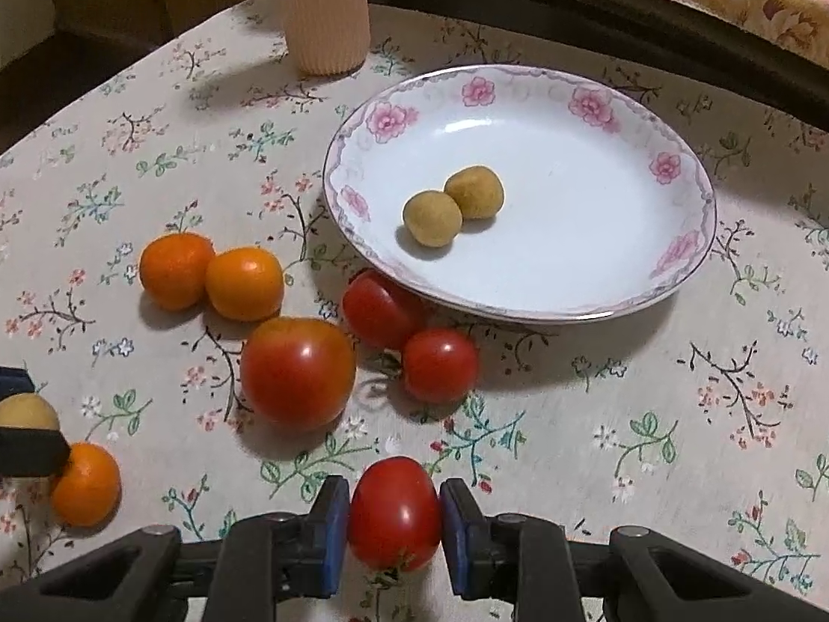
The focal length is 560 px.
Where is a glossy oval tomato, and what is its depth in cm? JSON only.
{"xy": [393, 513], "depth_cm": 12.9}
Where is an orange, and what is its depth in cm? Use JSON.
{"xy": [84, 484], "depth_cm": 17.8}
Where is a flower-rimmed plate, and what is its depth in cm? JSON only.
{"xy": [678, 254], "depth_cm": 21.3}
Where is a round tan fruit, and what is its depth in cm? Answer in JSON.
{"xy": [22, 412], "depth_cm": 15.8}
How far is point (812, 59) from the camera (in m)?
0.20
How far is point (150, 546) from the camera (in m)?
0.08
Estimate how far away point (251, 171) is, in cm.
29.5
